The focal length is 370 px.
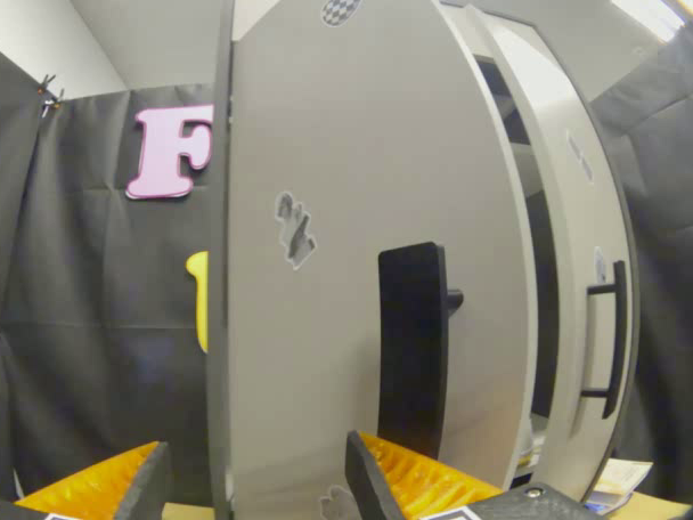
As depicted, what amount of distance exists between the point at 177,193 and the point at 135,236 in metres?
0.191

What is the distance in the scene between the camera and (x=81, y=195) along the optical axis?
34.02 inches

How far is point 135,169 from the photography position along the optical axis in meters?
0.937

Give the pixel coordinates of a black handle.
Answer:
[414, 347]

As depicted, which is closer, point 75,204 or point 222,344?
point 222,344

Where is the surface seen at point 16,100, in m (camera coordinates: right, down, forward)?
(-1.047, -0.631, 0.726)

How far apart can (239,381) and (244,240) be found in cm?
15.4

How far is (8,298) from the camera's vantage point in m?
0.698

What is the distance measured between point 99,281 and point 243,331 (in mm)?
752

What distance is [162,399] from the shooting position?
797 mm

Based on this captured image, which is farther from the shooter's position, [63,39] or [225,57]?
[63,39]

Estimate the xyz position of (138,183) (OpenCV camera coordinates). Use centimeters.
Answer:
(-60.4, -26.6, 93.1)

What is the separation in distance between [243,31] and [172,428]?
101.6 cm

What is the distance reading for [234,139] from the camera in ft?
1.226

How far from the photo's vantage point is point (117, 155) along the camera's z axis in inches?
36.56

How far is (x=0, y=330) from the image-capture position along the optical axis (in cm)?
65.9

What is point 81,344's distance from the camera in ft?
2.484

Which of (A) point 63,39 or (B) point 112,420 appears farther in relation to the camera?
(A) point 63,39
